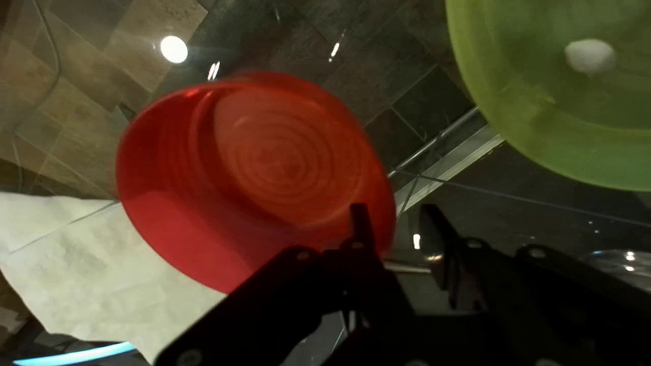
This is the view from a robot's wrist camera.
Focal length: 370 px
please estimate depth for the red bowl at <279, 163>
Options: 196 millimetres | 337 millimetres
196 millimetres

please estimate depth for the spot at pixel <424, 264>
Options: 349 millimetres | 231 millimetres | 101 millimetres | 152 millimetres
231 millimetres

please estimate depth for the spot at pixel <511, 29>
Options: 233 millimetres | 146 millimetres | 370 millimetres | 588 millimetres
146 millimetres

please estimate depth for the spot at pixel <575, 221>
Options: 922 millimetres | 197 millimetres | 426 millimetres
197 millimetres

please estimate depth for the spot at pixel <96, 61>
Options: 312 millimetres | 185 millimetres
185 millimetres

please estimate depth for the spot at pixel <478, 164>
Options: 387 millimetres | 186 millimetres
186 millimetres

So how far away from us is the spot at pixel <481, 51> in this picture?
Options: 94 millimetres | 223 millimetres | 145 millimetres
145 millimetres

